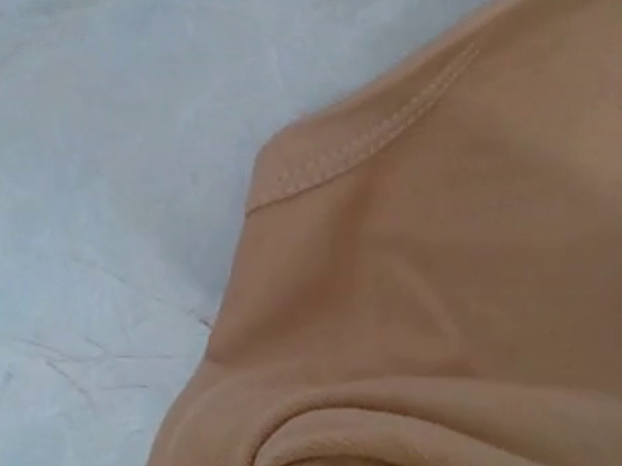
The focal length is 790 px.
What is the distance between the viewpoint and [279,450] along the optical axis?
89 millimetres

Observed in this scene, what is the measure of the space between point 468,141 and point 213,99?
0.057 meters

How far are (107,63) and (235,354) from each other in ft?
0.241

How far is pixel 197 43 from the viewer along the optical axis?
7.09 inches

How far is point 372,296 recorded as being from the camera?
172 millimetres

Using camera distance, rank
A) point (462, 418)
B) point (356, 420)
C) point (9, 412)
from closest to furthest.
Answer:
point (356, 420), point (462, 418), point (9, 412)

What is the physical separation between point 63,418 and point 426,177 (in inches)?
3.83

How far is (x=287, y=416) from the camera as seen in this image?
0.328 ft

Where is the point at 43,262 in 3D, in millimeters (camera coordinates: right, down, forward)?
(-62, 7, 178)

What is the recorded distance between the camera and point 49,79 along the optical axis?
0.181m

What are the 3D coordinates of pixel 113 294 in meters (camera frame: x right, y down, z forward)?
(-0.045, 0.014, 0.177)

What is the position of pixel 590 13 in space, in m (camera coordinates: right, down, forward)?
(0.060, -0.048, 0.173)

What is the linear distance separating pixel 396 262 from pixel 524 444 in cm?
4.5

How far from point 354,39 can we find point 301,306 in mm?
61

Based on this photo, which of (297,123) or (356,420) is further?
(297,123)

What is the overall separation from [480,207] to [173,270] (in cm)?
6.9

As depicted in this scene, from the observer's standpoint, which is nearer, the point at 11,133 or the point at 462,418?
the point at 462,418

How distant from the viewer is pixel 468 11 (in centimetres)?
17.7

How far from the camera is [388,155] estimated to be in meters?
0.173

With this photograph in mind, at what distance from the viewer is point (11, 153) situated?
181 millimetres

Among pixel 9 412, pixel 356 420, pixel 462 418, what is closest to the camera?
pixel 356 420

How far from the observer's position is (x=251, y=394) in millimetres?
163
